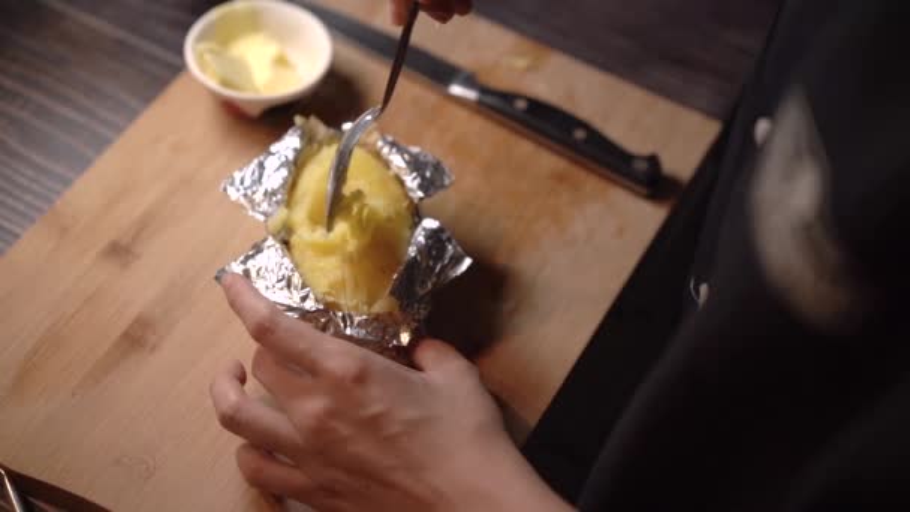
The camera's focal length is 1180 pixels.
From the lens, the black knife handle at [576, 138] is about 27 inches away.
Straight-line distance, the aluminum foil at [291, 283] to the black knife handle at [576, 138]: 8 inches.
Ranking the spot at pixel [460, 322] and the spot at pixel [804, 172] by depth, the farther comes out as the spot at pixel [460, 322].
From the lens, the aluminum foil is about 22 inches away.
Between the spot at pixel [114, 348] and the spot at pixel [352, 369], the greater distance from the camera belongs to the spot at pixel [114, 348].
